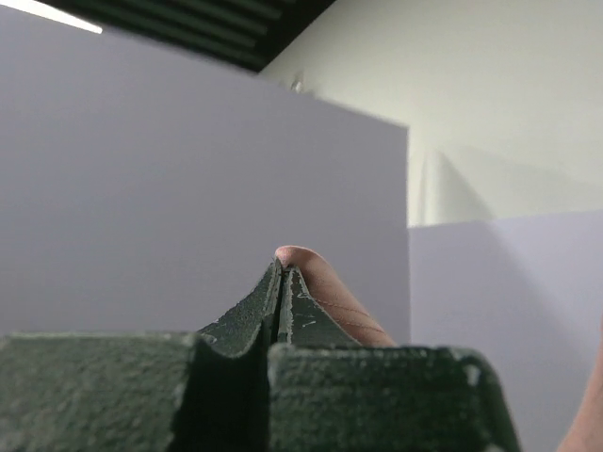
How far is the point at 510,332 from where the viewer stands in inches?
27.08

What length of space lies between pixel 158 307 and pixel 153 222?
13.1 centimetres

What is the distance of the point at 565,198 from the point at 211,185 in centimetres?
66.5

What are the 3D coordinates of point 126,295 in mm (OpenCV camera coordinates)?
(-258, 99, 544)

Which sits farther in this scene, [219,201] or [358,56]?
[358,56]

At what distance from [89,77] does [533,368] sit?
0.867 m

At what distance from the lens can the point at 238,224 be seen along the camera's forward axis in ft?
2.121

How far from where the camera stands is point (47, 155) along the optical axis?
50.2cm

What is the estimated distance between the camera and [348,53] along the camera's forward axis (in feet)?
4.359

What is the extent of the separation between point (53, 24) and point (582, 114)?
0.903 m

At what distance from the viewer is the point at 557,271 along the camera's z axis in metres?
0.633

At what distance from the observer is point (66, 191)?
1.679 feet

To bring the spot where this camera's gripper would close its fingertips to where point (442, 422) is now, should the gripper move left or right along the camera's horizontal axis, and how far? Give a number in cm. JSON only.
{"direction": "right", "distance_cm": 1.7}

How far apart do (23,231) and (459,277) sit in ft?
2.550

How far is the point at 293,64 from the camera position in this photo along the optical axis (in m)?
1.655

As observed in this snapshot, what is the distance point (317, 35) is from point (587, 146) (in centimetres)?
115.9

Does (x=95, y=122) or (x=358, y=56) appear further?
(x=358, y=56)

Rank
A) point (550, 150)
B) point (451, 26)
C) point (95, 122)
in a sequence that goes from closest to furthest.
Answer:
1. point (95, 122)
2. point (550, 150)
3. point (451, 26)

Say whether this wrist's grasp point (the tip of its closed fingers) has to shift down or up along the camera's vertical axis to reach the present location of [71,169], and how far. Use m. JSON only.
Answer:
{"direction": "up", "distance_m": 0.100}

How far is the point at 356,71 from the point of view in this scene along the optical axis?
1.279m

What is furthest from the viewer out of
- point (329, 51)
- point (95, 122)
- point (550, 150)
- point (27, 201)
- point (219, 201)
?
point (329, 51)

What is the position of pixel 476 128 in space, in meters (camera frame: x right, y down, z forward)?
(0.420, -0.238, 0.873)

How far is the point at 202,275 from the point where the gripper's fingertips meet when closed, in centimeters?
48.6

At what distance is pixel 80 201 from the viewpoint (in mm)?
520

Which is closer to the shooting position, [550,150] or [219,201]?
[219,201]

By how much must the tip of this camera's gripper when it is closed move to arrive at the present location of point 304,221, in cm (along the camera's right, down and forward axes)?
(1.5, -3.1, 57.1)

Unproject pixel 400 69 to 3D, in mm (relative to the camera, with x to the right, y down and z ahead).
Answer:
(303, -480, 1104)
